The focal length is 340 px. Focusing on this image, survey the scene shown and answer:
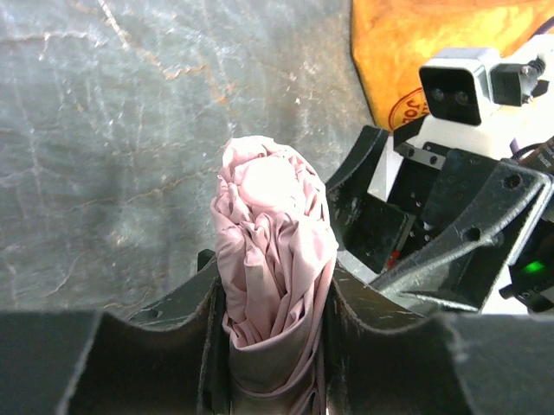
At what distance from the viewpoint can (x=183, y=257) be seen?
207 millimetres

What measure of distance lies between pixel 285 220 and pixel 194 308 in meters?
0.033

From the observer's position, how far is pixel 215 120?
0.234 metres

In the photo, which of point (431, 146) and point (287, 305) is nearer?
point (287, 305)

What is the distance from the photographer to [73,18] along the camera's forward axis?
14.7cm

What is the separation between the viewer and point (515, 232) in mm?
168

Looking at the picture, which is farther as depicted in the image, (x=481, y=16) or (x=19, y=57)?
(x=481, y=16)

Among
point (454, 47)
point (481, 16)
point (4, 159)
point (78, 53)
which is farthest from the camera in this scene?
point (481, 16)

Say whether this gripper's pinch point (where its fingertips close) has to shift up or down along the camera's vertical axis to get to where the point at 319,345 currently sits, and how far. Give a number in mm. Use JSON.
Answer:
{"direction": "down", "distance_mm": 24}

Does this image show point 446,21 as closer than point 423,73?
No

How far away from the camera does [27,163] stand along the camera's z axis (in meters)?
0.131

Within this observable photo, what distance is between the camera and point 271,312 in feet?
0.308

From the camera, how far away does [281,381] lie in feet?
0.313

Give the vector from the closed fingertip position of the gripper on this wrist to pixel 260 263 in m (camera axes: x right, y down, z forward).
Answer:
(-0.004, -0.005, -0.059)

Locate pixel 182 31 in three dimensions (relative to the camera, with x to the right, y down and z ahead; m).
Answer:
(-0.061, -0.108, 0.206)

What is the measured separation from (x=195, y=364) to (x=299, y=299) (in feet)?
0.107

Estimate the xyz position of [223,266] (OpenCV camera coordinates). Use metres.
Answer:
(-0.016, 0.016, 0.094)

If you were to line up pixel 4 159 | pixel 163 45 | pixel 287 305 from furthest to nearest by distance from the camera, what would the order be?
pixel 163 45, pixel 4 159, pixel 287 305

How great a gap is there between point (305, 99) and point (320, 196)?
0.946 ft

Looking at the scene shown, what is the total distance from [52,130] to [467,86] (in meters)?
0.219

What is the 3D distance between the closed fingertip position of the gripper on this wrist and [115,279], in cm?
8.3

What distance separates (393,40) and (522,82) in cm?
38.9

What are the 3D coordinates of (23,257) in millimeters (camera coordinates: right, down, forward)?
(-100, 19, 130)

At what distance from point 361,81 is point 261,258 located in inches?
22.14

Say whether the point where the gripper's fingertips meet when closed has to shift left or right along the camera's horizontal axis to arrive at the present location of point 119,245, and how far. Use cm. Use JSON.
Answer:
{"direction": "left", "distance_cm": 7.8}

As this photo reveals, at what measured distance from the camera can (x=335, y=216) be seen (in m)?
0.251

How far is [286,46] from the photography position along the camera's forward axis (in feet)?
1.090
